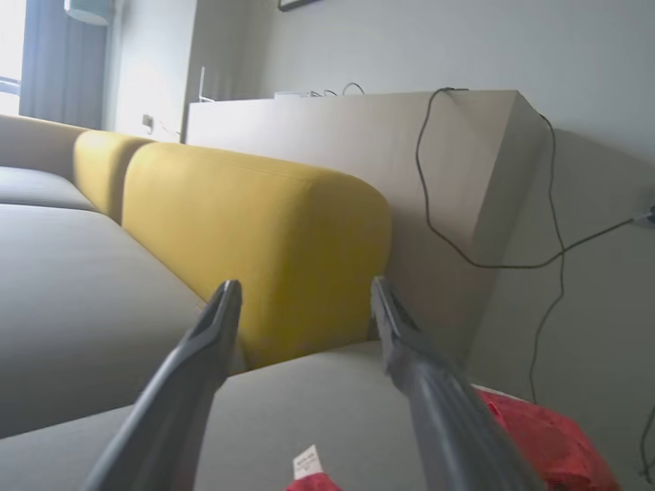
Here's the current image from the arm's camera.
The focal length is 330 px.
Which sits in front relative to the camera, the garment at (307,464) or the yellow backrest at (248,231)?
the garment
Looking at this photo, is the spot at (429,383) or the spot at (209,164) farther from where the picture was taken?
the spot at (209,164)
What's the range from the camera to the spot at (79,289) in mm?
598 millimeters
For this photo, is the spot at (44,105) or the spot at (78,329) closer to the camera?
the spot at (78,329)
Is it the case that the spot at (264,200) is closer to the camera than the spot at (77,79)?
yes
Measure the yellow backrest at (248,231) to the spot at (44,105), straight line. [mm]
3256 millimeters
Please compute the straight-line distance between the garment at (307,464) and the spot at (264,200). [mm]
501 millimeters
